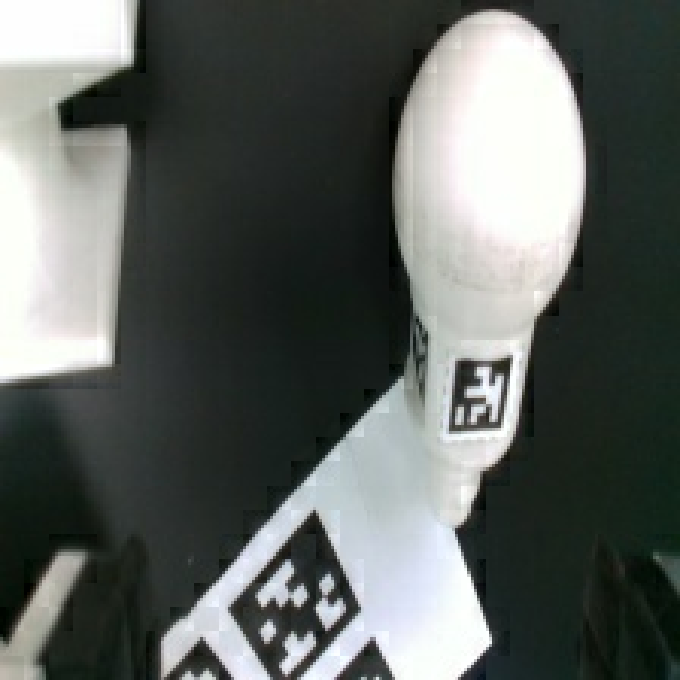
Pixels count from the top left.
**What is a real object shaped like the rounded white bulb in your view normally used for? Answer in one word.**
Lighting

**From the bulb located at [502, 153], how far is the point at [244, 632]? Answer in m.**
roughly 0.170m

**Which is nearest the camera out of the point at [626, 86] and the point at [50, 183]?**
the point at [50, 183]

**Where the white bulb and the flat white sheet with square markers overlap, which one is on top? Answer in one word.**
Bulb

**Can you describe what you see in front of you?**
A white bulb-shaped object with black-and-white square markers lies on a dark surface, partly over a white sheet with similar markers, with another white object at the left edge.

